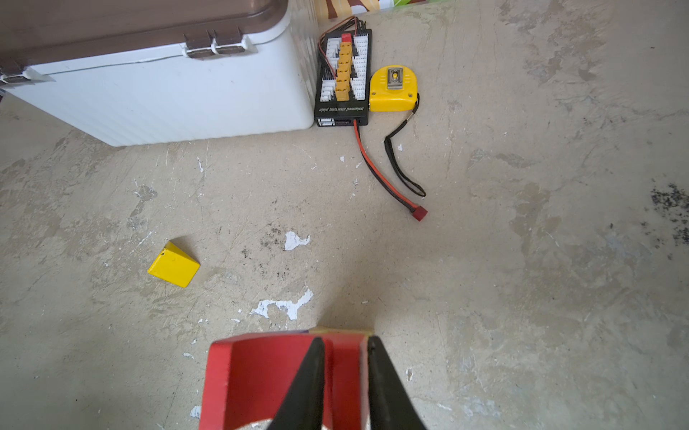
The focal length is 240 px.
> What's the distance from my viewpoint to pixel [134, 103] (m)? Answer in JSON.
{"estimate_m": 0.266}
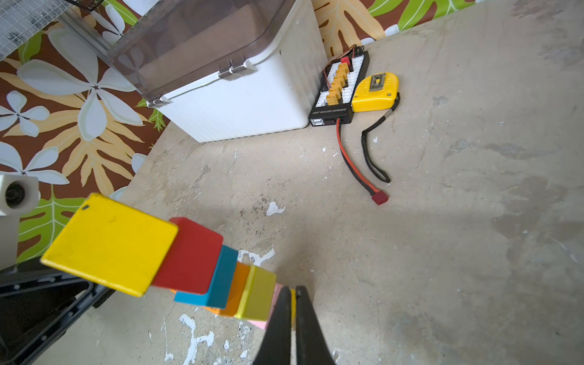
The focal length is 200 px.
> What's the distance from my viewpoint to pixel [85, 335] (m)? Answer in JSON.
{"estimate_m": 0.359}
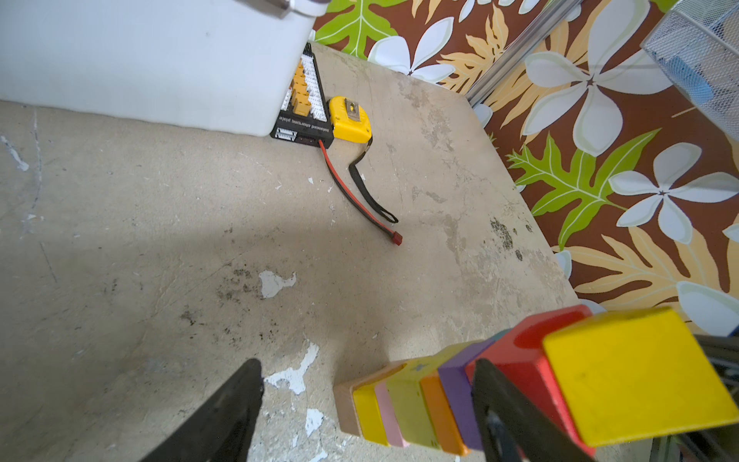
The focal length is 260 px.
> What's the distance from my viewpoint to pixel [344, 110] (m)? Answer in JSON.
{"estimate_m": 0.320}
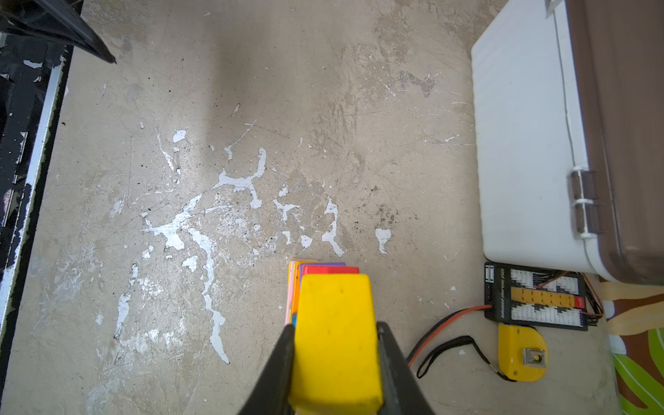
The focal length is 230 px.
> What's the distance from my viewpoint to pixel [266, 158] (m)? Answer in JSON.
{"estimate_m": 0.291}
